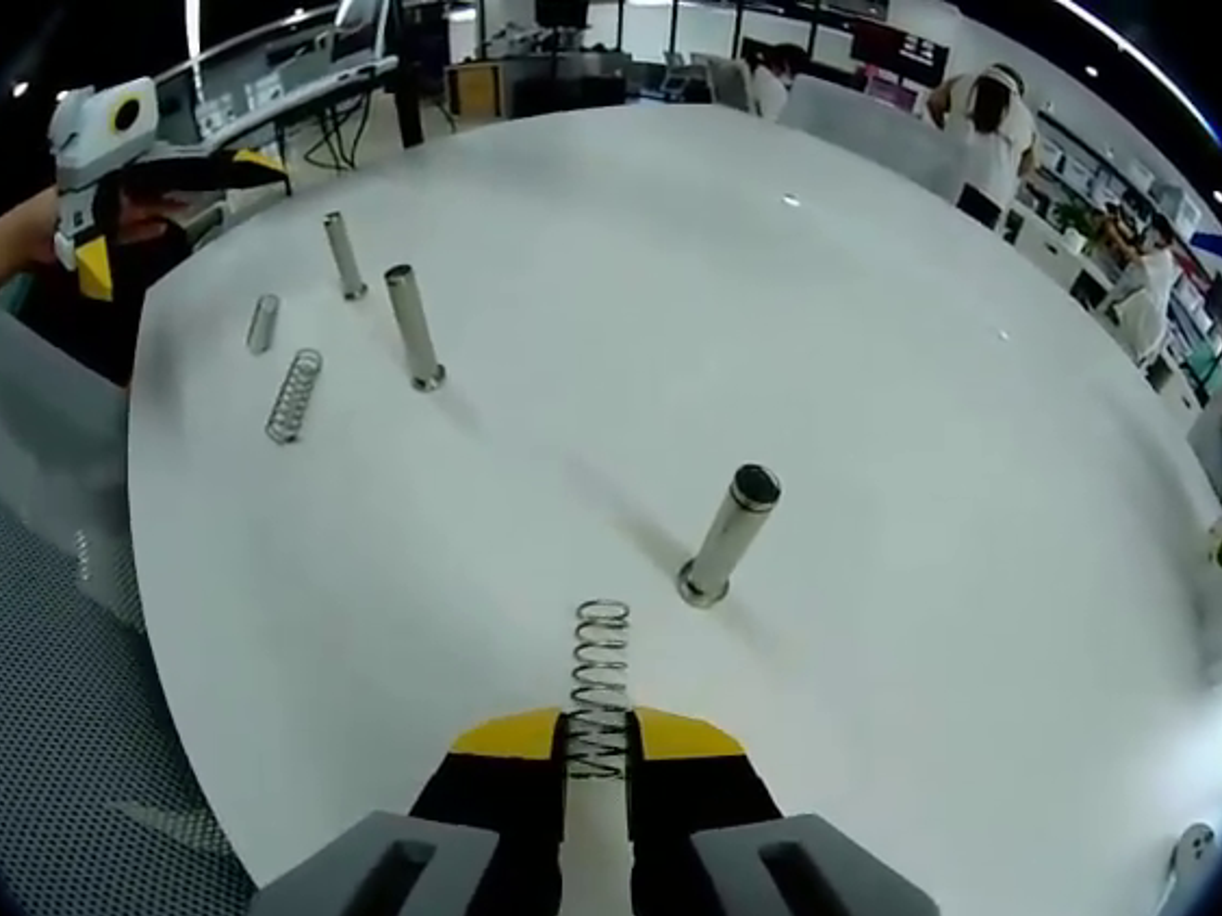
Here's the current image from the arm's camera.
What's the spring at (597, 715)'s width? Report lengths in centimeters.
1.6 cm wide.
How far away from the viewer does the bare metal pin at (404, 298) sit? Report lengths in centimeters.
15.5 cm from the camera.
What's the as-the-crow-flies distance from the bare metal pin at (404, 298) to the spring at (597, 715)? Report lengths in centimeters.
Straight line: 16.2 cm.
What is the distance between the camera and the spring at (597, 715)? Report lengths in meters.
The spring at (597, 715) sits about 0.125 m away.
